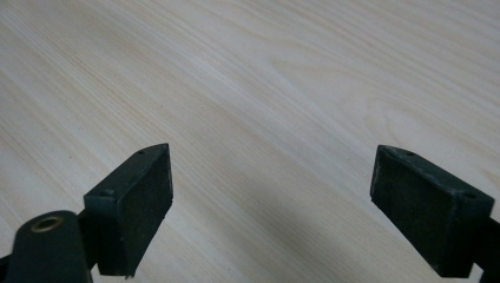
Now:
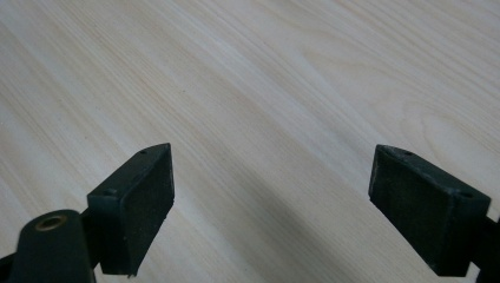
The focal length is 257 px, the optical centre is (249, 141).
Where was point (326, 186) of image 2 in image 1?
[300, 184]
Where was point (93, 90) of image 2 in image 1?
[76, 112]
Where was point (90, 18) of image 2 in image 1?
[69, 45]
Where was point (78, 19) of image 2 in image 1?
[58, 47]
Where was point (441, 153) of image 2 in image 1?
[404, 144]
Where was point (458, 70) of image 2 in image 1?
[413, 66]
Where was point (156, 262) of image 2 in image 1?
[143, 270]
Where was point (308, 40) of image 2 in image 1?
[274, 50]
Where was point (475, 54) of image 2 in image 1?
[427, 51]
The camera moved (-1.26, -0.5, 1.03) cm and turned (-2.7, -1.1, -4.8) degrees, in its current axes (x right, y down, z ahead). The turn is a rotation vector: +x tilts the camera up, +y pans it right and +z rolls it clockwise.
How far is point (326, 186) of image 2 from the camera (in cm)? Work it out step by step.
Same point in image 1: (300, 184)
Lens distortion: small
Corrected for the turn = (300, 184) rotated by (2.7, 1.1, 4.8) degrees = (301, 176)
Shift in x = 301 - 326 = -25 px
Pixels from centre = 301 - 249 = 52 px
Depth = (focal length · move right - pixels from centre · move ahead) / shift = (257 · (-1.26) - 52 · 1.03) / (-25) = (-323.82 - 53.56) / (-25) = -377.38 / (-25) = 15.1 cm
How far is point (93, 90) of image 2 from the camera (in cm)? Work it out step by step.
Same point in image 1: (76, 112)
Lens distortion: small
Corrected for the turn = (76, 112) rotated by (2.7, 1.1, 4.8) degrees = (85, 86)
Shift in x = 85 - 93 = -8 px, too small to triangulate
Depth by eye ≈ 17.3 cm
